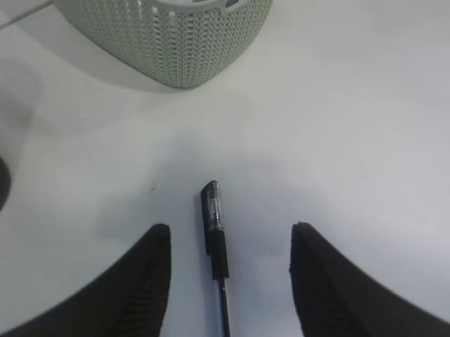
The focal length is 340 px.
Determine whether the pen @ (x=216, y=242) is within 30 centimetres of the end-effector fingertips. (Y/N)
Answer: Y
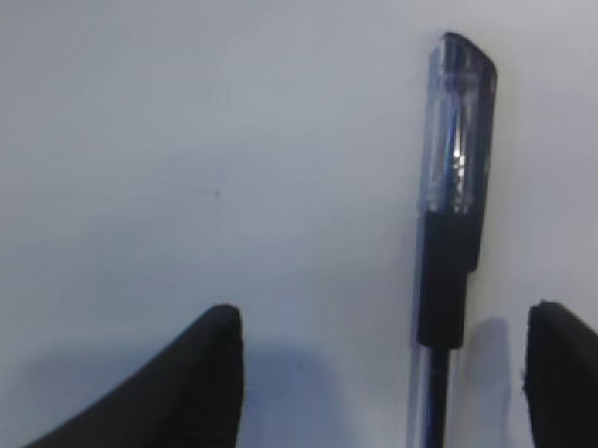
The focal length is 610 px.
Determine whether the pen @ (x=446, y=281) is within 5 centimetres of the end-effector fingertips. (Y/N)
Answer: Y
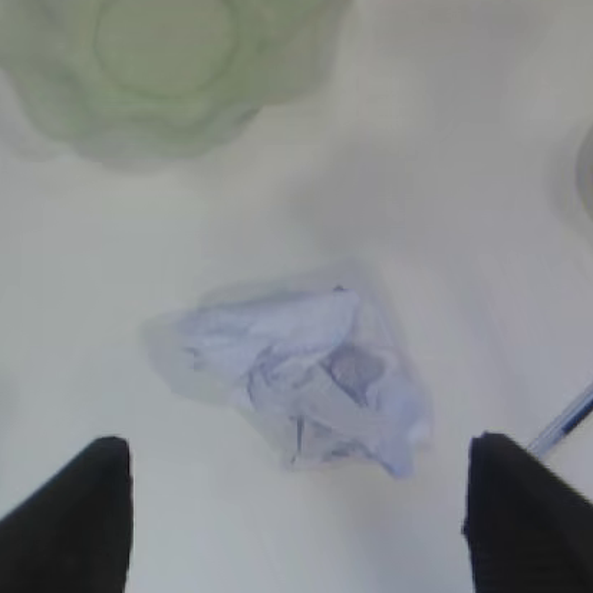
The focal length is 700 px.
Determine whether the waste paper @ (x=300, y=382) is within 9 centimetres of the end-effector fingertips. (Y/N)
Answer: N
